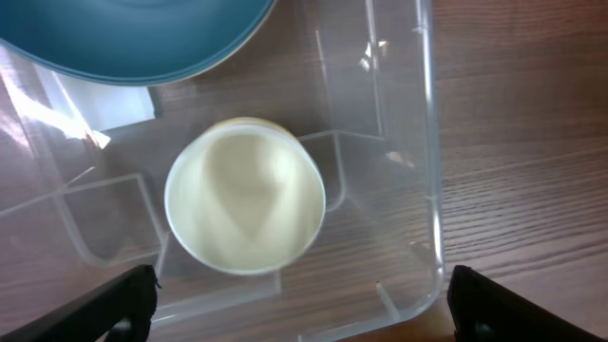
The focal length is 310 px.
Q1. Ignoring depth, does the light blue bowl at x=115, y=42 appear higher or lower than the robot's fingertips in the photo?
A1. higher

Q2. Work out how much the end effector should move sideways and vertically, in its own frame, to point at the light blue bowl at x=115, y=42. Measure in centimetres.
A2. left 12.4 centimetres / up 6.0 centimetres

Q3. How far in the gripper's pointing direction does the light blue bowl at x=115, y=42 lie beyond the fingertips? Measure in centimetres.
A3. about 14.7 centimetres

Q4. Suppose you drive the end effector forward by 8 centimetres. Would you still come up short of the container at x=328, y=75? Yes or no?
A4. yes

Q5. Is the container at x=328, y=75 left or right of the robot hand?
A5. right

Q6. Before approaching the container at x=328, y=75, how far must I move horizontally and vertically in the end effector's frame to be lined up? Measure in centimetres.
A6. right 2.0 centimetres / up 3.1 centimetres

